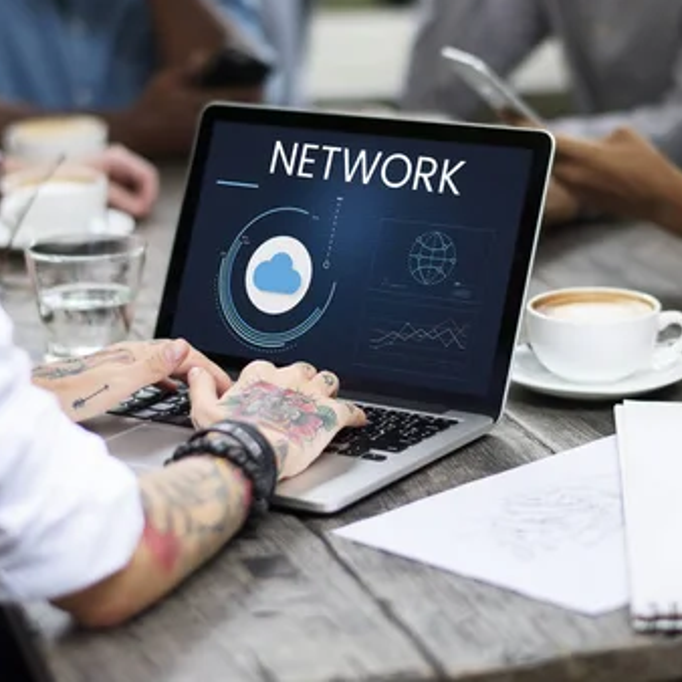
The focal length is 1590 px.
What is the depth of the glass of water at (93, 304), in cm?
152.4
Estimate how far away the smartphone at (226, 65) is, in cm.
250.8
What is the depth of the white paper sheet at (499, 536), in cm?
103.9
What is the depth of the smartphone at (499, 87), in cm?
178.8
